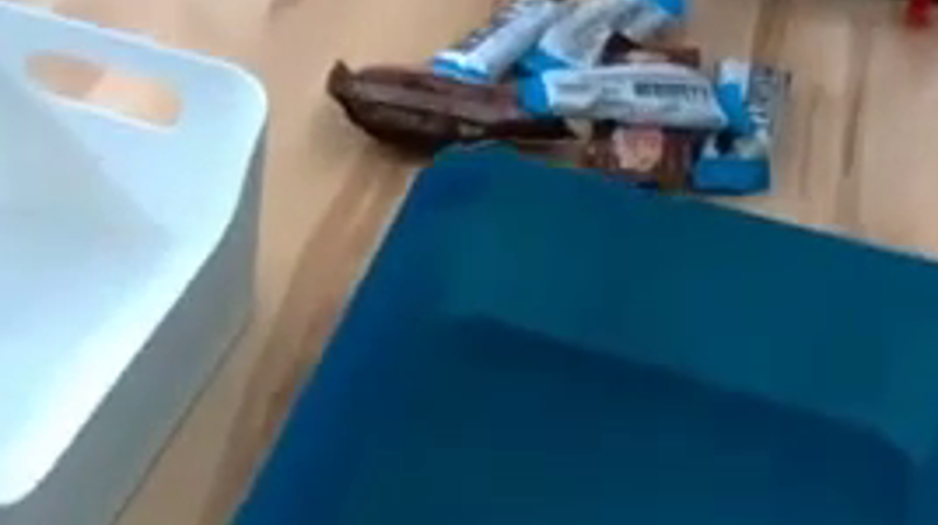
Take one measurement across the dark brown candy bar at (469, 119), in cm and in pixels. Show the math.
True size ≈ 9.3 cm
Opposite edges: (332, 93), (565, 138)
Size in pixels = √((565 - 332)² + (138 - 93)²) = 237 px
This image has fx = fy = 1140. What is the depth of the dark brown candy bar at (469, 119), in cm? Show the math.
Depth = focal length · true size / size in pixels = 1140 · 9.3 / 237 = 44.7 cm
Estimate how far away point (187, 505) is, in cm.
34.5
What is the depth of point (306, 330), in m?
0.394
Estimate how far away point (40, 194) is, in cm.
40.3
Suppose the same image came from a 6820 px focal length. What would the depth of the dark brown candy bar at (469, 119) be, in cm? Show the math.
Depth = focal length · true size / size in pixels = 6820 · 9.3 / 237 = 267.6 cm
